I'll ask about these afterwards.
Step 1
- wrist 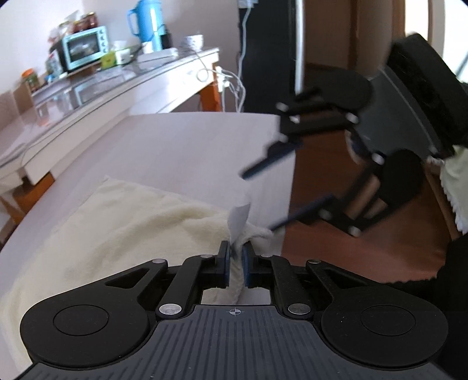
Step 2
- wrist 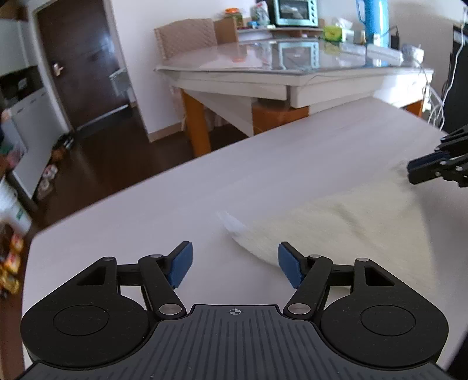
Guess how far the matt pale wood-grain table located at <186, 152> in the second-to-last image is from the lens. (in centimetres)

31.4 cm

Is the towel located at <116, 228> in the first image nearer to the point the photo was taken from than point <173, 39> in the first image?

yep

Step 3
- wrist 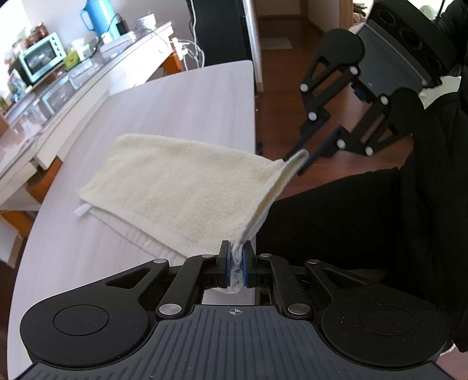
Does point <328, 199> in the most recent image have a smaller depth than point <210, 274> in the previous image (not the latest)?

nope

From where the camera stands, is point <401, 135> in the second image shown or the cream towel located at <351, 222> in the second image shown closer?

the cream towel located at <351, 222> in the second image shown

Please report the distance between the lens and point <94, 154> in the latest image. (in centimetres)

32.5 cm

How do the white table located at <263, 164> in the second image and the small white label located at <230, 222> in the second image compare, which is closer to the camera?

the small white label

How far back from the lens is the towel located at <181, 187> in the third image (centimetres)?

22.9 cm

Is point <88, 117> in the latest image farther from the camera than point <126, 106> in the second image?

nope

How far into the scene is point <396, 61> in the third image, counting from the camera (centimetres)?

12.1 cm

